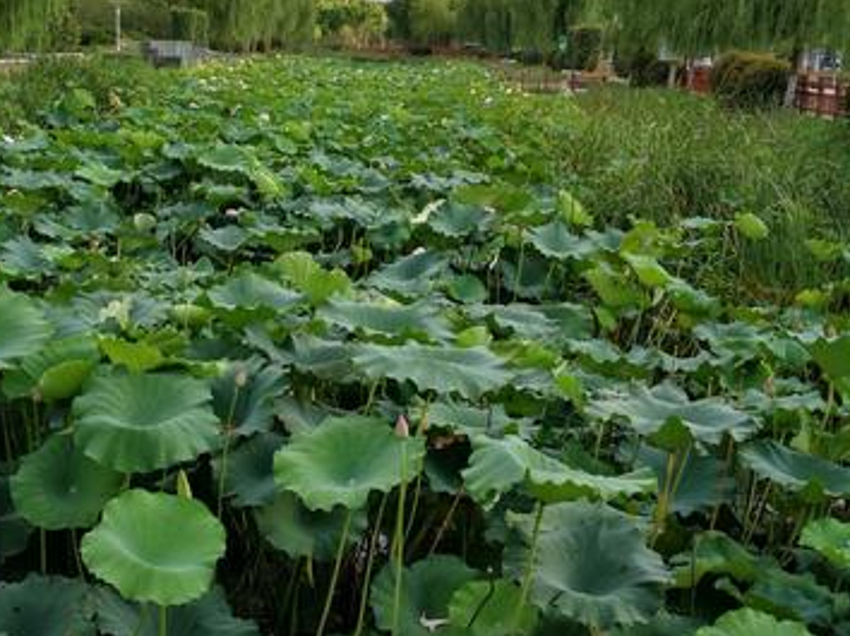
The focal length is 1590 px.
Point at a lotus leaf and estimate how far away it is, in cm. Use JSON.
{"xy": [541, 474], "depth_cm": 456.6}
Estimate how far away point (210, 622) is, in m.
4.89
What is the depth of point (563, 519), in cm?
504.7
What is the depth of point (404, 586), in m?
5.12
